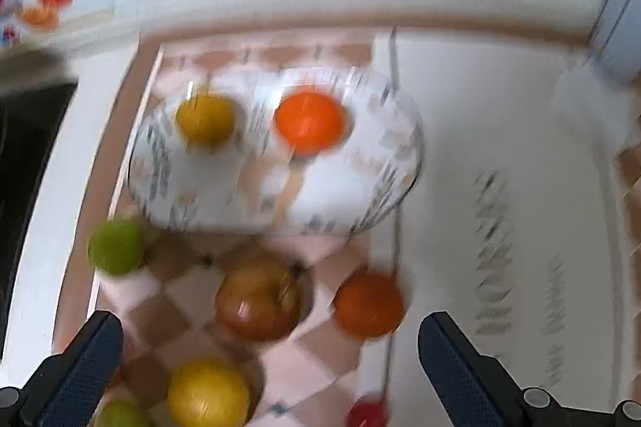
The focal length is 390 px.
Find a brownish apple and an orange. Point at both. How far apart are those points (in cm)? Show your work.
Brownish apple: at (259, 301), depth ≈ 27.4 cm
Orange: at (368, 303), depth ≈ 26.0 cm
Difference across the image ≈ 7.6 cm
Depth difference = 27.4 − 26.0 = 1.4 cm
Straight-line distance = √(difference across the image² + depth difference²) = √(7.6² + 1.4²) = 7.7 cm
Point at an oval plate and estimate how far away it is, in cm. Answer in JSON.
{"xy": [241, 186], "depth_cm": 36.5}
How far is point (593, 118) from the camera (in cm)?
29.7
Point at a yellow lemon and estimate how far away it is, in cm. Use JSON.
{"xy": [209, 395], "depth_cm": 25.9}
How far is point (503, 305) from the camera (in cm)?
27.7
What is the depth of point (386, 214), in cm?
32.9
